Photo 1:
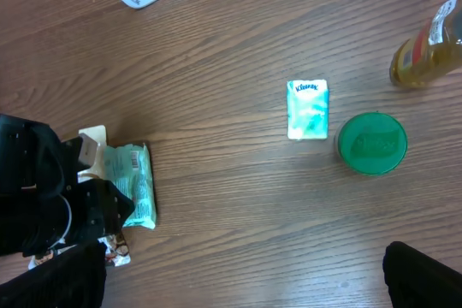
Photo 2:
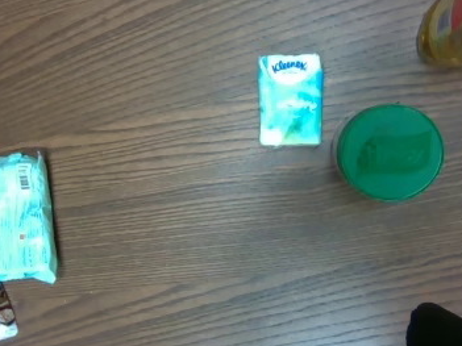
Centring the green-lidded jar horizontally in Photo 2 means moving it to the left.
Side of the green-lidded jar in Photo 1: right.
